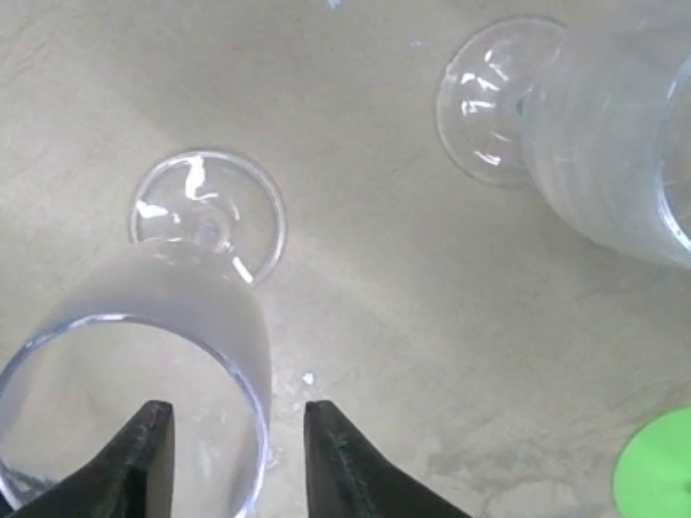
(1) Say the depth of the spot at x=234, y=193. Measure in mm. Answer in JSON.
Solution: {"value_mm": 339}
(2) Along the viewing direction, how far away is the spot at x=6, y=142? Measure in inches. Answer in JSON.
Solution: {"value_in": 12.8}
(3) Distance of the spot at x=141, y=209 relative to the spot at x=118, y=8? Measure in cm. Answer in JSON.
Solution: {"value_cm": 8.3}
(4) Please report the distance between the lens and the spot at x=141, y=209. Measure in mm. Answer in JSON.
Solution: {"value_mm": 336}
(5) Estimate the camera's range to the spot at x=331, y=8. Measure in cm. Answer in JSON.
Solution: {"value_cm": 32.7}
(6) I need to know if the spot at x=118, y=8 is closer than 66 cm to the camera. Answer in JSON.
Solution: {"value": true}
